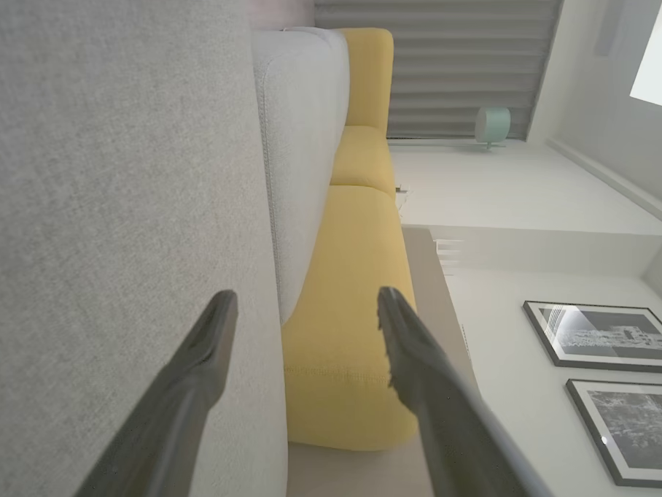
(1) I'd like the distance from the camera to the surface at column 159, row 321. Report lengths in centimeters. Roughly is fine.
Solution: ~18cm
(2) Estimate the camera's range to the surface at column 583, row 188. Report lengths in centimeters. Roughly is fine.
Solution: ~263cm
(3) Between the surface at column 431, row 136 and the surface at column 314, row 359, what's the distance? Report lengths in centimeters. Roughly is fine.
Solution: ~346cm
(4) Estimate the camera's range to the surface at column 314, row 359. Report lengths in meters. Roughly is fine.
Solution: ~0.80m
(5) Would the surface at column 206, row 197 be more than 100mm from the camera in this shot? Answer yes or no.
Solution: yes
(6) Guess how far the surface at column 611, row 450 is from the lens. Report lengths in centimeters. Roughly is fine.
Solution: ~119cm
